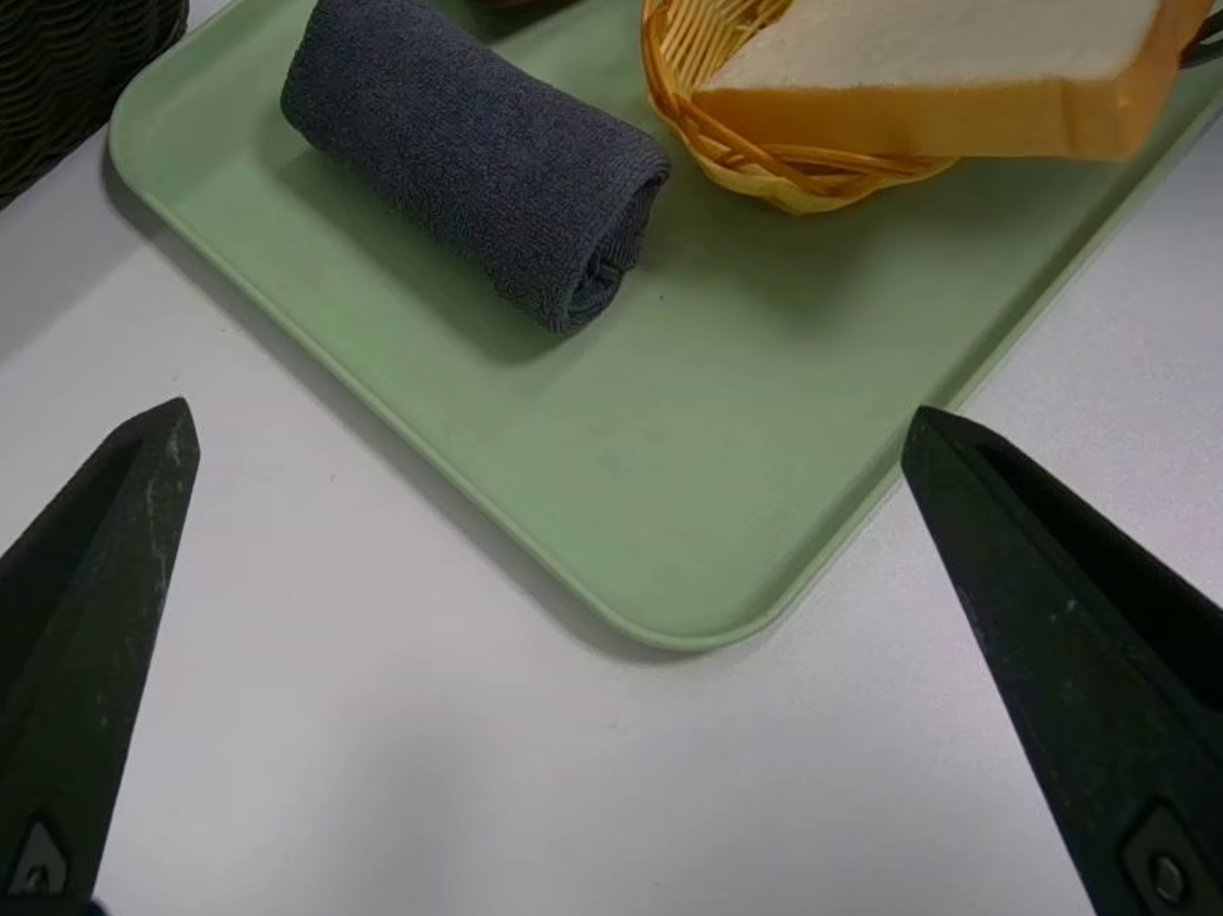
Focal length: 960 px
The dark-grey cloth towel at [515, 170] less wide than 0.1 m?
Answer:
yes
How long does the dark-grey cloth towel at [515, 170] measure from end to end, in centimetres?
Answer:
roughly 11.8 cm
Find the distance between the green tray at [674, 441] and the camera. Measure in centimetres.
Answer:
roughly 27.6 cm
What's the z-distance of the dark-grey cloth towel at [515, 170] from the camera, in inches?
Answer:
roughly 10.0 in
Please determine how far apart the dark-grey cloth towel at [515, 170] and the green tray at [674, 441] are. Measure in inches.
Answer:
roughly 3.5 in
